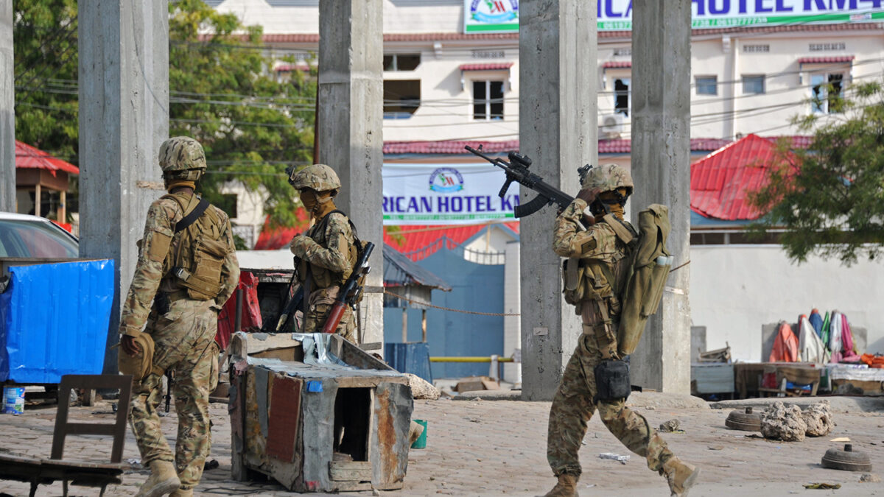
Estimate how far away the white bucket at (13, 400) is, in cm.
1942.2
